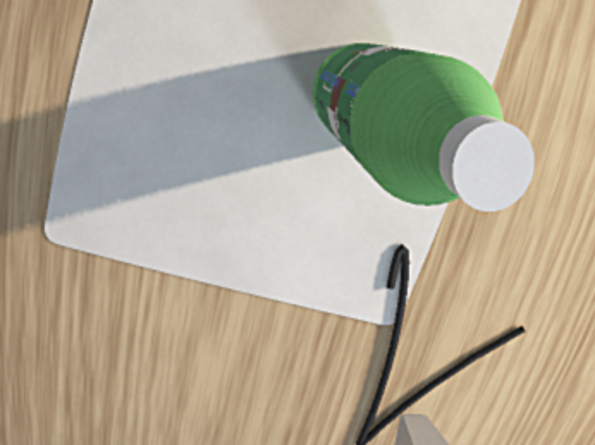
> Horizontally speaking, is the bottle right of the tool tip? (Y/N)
Y
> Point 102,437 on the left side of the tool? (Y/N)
Y
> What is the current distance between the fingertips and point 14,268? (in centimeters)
34.0
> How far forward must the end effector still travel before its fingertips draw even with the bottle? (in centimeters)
12.5
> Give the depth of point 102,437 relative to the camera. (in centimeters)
44.2
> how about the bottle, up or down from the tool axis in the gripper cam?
up
